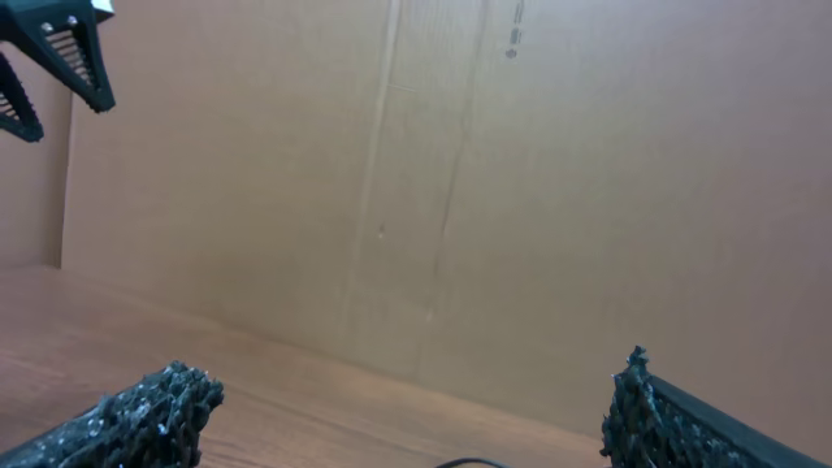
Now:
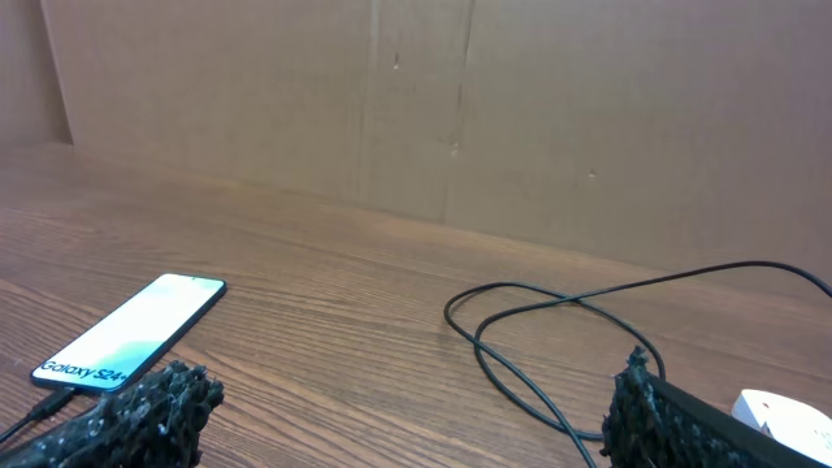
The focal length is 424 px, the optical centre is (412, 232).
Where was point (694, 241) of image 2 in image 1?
hidden
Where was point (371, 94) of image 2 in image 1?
[356, 256]
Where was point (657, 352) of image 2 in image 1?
out of view
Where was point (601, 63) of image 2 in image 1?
[559, 251]
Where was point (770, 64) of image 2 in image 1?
[697, 268]
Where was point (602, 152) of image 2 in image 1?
[563, 328]
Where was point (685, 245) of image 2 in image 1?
hidden
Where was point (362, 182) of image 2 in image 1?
[339, 335]
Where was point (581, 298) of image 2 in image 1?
out of view
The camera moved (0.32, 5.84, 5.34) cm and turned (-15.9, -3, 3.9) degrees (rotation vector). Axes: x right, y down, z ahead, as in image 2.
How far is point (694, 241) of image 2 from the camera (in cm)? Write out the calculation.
Match in image 1: hidden, so can't triangulate
Depth by eye ≈ 55.5 cm
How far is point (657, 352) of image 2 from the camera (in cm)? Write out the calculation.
Match in image 1: out of view, so can't triangulate
Depth by eye ≈ 40.8 cm
